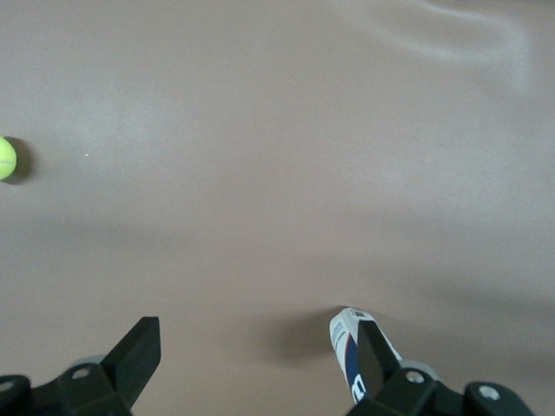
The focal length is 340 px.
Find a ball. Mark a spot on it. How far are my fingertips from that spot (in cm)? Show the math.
Where the fingertips would meet: pixel (259, 338), depth ≈ 16.4 cm
Ball: pixel (9, 158), depth ≈ 45.7 cm
Forward = object depth - fingertip depth = 45.7 - 16.4 = 29.3 cm
Right of the fingertips ≈ -36.2 cm
Down from the fingertips ≈ -13.6 cm
Distance = √(forward² + right² + down²) = √(29.3² + (-36.2)² + (-13.6)²) = 48.5 cm
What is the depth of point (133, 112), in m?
0.48
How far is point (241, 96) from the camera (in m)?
0.49
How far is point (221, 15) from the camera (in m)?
0.47
